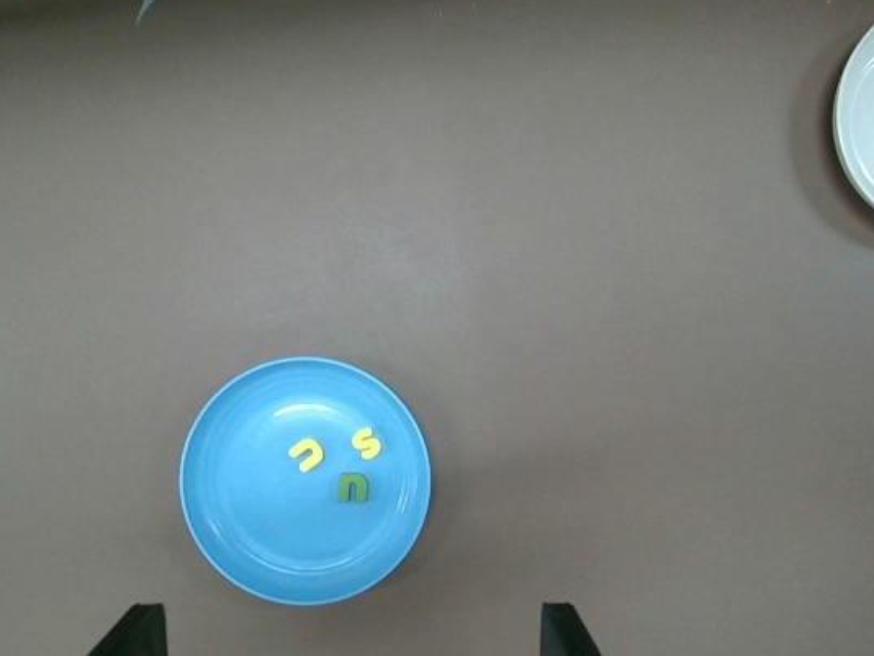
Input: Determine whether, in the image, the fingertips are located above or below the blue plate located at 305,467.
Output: Below.
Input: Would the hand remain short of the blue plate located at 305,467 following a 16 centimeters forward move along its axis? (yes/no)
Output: Yes.
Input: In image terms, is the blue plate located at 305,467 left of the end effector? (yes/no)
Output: Yes.
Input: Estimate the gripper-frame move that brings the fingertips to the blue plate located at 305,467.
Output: Left by 6.4 centimeters, down by 4.1 centimeters, forward by 34.8 centimeters.
